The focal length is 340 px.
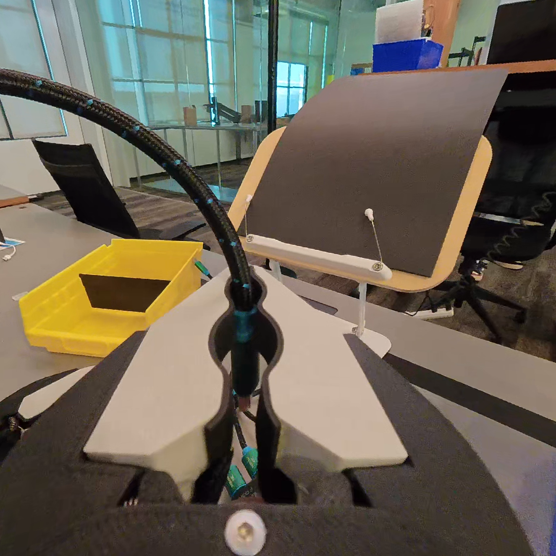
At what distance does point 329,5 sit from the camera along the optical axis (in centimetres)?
487.2

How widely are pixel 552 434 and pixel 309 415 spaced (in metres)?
0.506

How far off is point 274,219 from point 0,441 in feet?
1.398

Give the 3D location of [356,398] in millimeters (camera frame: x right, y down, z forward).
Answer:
(17, 28, 76)

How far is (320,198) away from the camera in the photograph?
0.516m

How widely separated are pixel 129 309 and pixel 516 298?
2422 millimetres

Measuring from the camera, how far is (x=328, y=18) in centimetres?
503.0

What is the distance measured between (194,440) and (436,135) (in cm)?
54.1

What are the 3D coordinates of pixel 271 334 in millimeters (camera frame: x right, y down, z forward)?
(-3, 17, 98)

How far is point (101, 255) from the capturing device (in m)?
0.671

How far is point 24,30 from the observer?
13.483ft

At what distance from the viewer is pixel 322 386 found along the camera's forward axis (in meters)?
0.078

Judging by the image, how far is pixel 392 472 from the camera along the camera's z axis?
62 mm

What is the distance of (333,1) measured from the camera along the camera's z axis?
4.825 m

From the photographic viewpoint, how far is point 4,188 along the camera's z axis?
1.773 m

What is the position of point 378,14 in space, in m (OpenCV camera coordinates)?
(0.384, -1.045, 1.498)

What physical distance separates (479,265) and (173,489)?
1871mm
